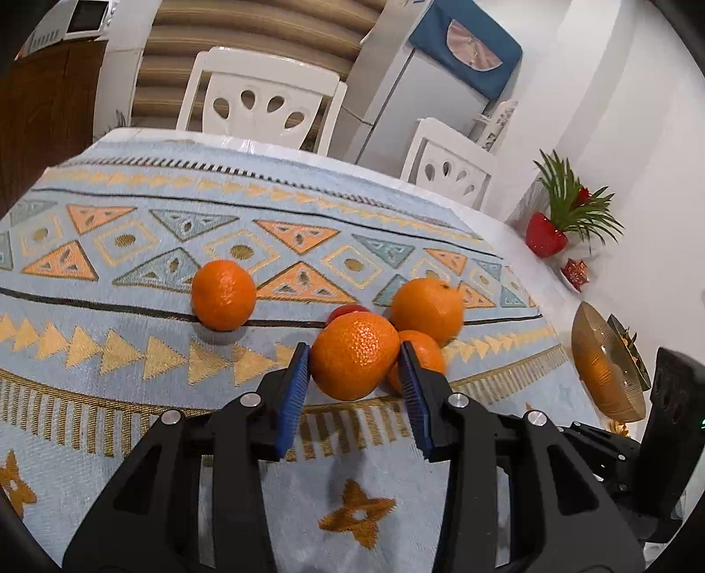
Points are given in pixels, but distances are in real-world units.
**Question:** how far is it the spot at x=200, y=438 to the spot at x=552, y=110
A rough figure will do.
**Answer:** approximately 109 centimeters

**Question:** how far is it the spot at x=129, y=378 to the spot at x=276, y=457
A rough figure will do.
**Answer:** approximately 10 centimeters

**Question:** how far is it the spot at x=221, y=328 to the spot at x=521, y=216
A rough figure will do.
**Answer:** approximately 97 centimeters

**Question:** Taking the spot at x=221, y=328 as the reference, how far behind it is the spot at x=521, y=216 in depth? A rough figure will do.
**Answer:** approximately 66 centimeters

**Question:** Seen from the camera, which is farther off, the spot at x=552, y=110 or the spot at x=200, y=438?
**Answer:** the spot at x=552, y=110

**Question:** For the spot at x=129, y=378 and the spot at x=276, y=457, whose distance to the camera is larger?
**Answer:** the spot at x=129, y=378

